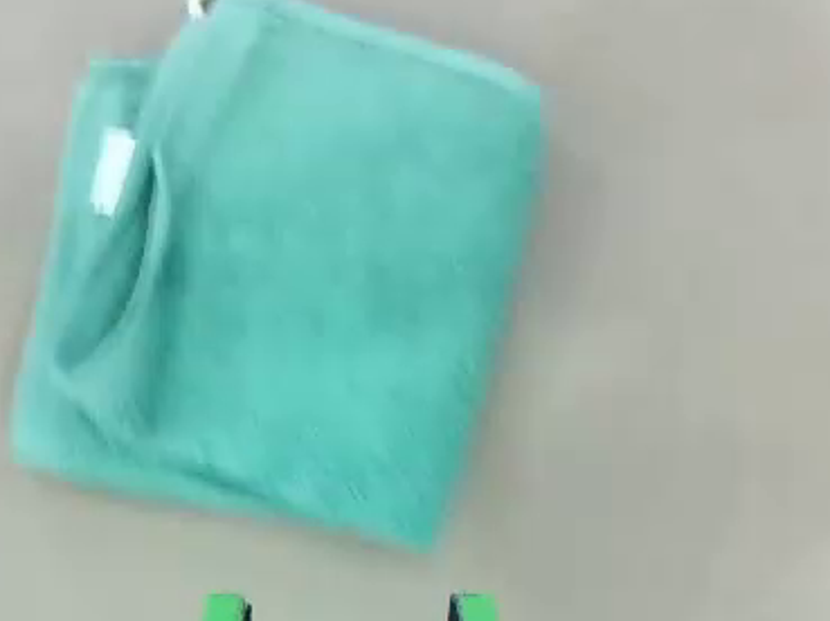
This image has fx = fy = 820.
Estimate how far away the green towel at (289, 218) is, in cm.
31.6
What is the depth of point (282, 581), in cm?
33.5
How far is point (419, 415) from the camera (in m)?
0.297
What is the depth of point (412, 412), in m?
0.298
